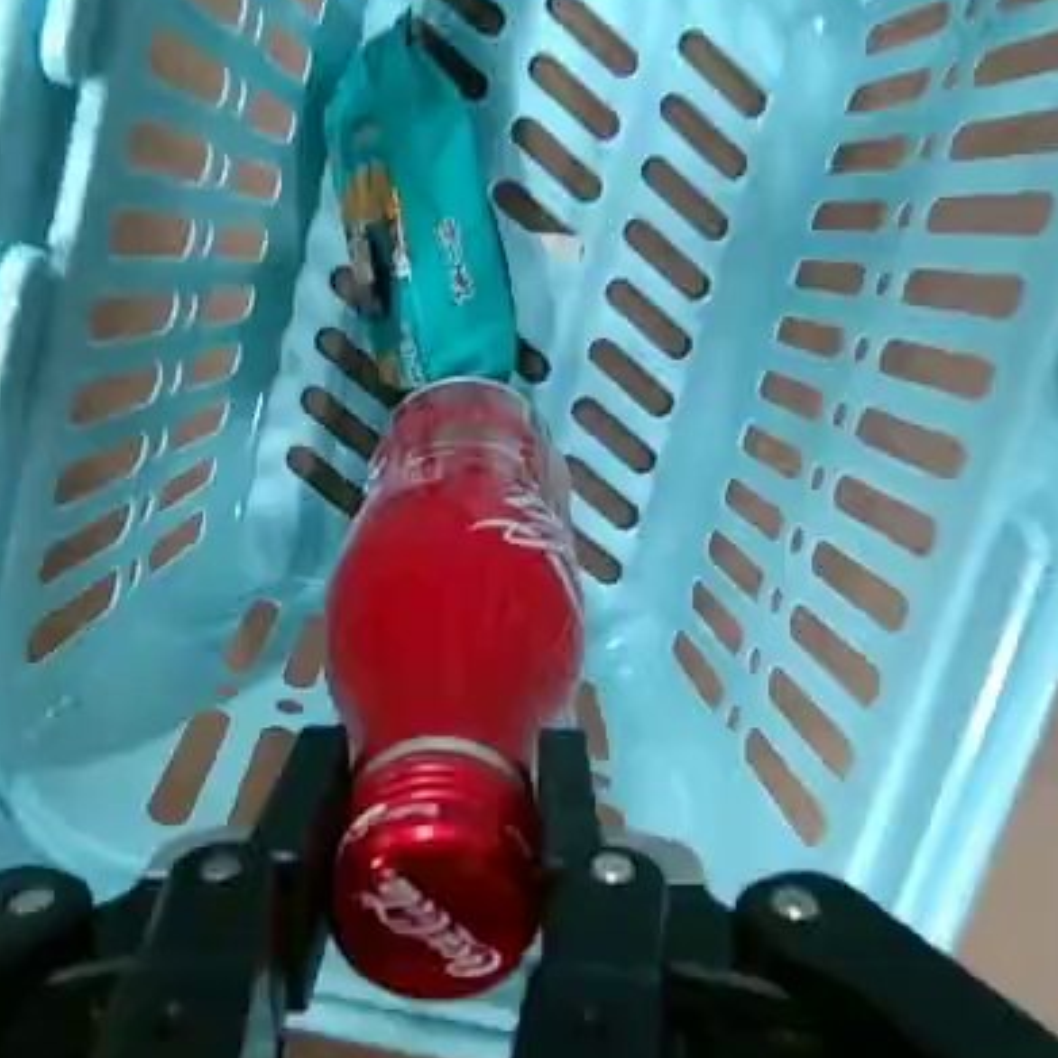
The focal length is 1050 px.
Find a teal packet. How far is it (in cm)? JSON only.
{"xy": [399, 125], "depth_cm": 32.4}
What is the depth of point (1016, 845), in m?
0.42
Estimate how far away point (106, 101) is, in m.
0.20
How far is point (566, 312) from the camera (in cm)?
37.4
